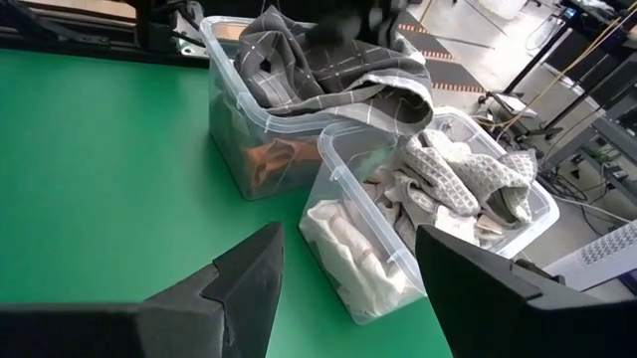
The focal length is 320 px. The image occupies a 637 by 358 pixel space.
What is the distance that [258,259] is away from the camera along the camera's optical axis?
7.7 centimetres

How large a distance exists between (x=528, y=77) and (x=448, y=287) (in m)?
3.72

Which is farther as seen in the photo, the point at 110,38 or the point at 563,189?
the point at 563,189

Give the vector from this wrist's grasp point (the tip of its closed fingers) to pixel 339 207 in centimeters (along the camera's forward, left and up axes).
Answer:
(15.6, -0.5, -0.5)

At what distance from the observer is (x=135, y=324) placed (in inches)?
1.38

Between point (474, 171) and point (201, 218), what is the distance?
25.4 cm

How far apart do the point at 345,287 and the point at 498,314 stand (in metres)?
0.21

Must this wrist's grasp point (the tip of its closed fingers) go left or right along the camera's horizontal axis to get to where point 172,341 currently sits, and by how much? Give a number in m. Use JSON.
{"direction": "left", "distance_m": 0.030}

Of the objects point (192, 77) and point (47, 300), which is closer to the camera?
point (47, 300)

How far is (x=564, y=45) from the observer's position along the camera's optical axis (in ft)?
8.58

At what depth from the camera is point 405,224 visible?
0.820 feet

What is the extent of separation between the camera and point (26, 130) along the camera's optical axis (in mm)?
322

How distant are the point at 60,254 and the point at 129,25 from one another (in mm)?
370

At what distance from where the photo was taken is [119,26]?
1.536 ft

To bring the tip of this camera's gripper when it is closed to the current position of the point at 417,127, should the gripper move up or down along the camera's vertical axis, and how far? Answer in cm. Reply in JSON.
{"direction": "up", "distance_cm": 5.9}

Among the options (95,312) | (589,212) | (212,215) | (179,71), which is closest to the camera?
(95,312)

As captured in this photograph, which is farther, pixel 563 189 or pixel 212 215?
pixel 563 189

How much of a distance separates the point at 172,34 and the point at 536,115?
10.423ft

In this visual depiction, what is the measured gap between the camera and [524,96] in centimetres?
305.0

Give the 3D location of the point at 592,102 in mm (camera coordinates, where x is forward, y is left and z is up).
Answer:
(2621, -2221, 622)

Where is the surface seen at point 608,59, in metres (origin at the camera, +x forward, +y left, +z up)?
(2.377, -2.130, 0.888)

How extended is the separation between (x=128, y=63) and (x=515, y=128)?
3022mm

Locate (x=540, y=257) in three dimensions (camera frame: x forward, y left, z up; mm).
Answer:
(1859, -1273, -452)

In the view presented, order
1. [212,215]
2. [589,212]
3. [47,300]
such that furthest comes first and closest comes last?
[589,212] → [212,215] → [47,300]

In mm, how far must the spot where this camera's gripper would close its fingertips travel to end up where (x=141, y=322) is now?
80

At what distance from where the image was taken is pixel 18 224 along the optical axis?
0.873 ft

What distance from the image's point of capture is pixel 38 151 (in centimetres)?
31.2
